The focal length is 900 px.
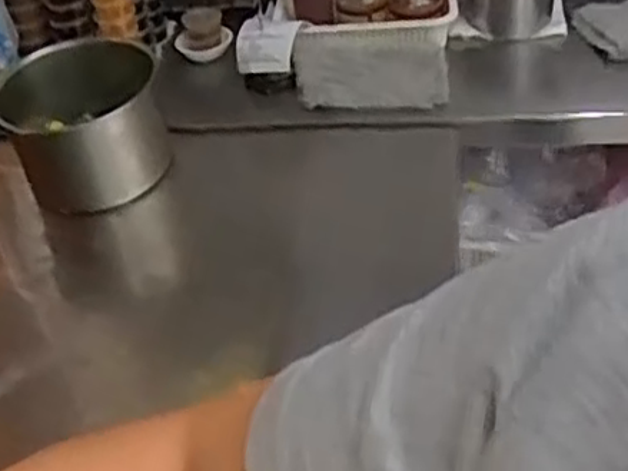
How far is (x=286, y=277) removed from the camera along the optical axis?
117.5 centimetres

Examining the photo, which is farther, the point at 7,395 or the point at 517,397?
the point at 7,395

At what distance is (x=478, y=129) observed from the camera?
99.3cm

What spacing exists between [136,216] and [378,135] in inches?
11.08

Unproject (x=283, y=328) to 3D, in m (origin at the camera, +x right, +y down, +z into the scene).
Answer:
(-0.041, 0.126, 1.229)

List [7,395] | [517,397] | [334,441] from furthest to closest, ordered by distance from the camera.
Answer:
[7,395] > [334,441] > [517,397]

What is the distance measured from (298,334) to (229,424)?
2.789 feet

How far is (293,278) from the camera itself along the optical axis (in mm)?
1175

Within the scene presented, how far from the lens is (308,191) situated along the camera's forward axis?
3.545 feet

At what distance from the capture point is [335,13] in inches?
43.13

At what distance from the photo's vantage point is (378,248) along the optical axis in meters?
1.128

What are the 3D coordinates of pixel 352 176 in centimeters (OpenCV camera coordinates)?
(4.5, -6.9, 105.1)

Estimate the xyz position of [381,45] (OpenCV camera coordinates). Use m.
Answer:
(0.083, -0.236, 1.102)

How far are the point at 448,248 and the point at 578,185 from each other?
0.186 meters

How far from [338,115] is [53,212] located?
13.09 inches

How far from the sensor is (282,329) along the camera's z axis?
1.230 metres

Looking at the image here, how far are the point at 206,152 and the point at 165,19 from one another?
238mm

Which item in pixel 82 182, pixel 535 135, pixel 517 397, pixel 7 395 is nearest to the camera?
pixel 517 397

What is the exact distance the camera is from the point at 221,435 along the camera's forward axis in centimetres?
37.6

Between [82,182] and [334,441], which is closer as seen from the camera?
[334,441]

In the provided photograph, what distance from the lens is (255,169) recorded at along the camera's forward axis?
3.502ft

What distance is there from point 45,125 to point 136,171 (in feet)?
0.419

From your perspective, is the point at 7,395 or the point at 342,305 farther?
the point at 342,305
